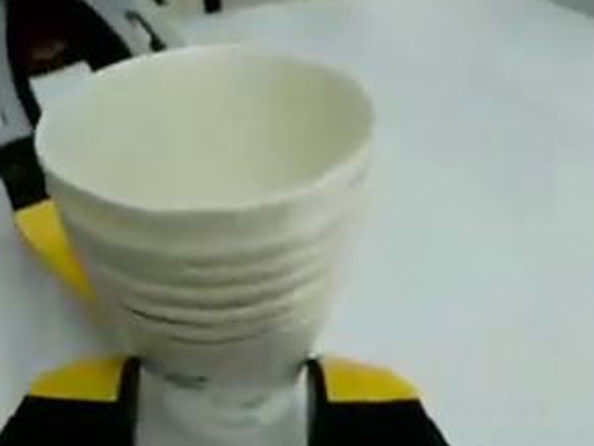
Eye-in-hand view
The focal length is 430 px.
### dist point (262, 105) to point (75, 220)? [inches] Reply in plain English.
About 2.4 inches.

### Can you tell me which is farther away, point (329, 58) or point (35, 202)? Reply in plain English.
point (329, 58)

### Give me the range from the camera to point (75, 220). [inches] Reply in plain English.
About 2.7 inches from the camera.

